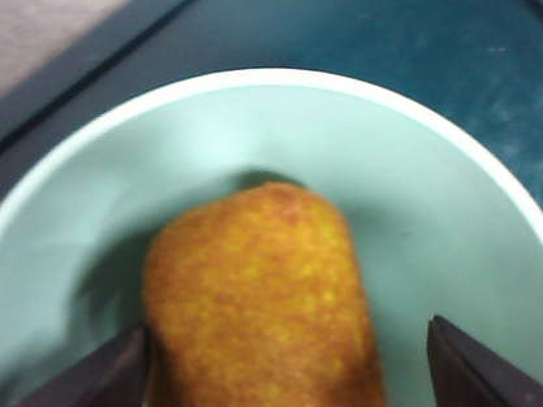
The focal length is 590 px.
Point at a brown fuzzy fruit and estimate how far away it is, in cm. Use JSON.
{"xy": [262, 337], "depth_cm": 11.7}
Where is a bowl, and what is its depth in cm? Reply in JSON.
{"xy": [294, 79], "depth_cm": 12.5}
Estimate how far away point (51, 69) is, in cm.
17.1
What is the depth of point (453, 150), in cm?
12.7
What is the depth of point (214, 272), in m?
0.121
